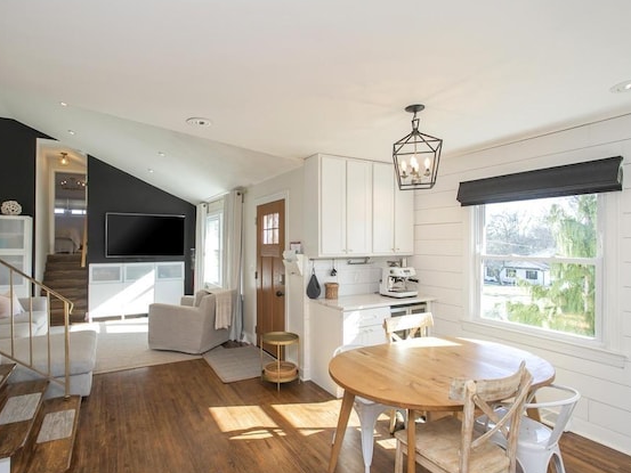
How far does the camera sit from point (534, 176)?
10.3 feet

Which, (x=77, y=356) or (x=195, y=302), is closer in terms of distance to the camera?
(x=77, y=356)

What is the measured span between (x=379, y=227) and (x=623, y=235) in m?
2.03

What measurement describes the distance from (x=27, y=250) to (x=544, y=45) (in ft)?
24.9

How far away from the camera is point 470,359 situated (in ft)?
7.84

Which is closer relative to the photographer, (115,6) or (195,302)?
(115,6)

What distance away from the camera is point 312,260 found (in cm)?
400

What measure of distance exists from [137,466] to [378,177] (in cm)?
337

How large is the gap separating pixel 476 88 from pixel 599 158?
1312mm

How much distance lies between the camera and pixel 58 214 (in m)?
9.07

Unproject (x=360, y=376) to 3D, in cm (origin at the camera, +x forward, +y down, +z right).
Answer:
(206, 79, 25)

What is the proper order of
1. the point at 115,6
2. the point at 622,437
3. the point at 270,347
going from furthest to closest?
the point at 270,347 → the point at 622,437 → the point at 115,6

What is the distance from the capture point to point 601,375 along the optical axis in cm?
281

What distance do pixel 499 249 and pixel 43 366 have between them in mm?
4344

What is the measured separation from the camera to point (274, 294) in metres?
4.67

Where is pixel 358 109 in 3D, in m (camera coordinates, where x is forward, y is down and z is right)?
(2.57, -0.89, 0.30)

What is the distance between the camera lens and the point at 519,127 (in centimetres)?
299

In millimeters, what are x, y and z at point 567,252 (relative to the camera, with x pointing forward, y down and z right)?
(3063, 131, 2049)

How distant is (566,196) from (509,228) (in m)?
0.56

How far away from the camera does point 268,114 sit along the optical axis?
2.64 m

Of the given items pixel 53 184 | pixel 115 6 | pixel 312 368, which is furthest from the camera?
pixel 53 184

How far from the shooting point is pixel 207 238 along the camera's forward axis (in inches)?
288

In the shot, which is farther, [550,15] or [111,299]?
[111,299]
